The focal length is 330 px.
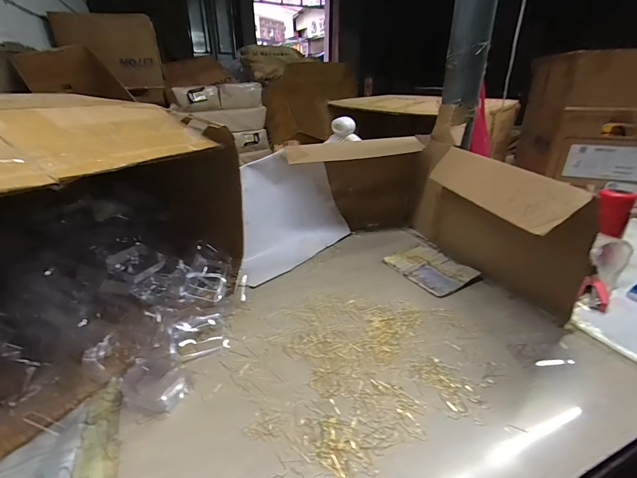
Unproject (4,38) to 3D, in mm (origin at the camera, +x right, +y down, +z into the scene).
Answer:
(-1679, -1072, 1758)

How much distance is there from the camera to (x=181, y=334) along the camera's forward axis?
1.886ft

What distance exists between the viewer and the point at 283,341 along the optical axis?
0.58m

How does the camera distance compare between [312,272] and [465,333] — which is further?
[312,272]

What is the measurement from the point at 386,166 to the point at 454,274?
399mm

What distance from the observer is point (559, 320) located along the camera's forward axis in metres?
0.61

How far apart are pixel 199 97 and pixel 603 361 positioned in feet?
7.77

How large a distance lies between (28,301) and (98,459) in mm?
245

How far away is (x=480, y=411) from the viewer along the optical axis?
448 mm

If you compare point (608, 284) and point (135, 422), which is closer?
point (135, 422)

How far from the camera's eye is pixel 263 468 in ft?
1.28

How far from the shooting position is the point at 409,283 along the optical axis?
2.425 feet

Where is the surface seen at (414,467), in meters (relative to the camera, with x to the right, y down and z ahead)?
(0.114, 0.271, 0.390)

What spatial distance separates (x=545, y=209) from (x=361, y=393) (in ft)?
1.32

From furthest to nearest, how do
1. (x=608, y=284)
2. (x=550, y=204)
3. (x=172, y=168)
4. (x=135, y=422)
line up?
1. (x=608, y=284)
2. (x=172, y=168)
3. (x=550, y=204)
4. (x=135, y=422)

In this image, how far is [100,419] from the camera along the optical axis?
45.5 centimetres

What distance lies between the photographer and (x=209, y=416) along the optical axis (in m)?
0.45

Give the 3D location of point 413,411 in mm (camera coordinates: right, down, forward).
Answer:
(131, 237, 453)

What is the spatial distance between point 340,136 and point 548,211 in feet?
2.65

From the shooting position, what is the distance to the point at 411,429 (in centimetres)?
43.0

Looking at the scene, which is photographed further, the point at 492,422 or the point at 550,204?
the point at 550,204

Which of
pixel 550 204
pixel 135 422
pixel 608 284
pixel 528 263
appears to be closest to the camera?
pixel 135 422

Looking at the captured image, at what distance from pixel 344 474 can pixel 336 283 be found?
16.53 inches
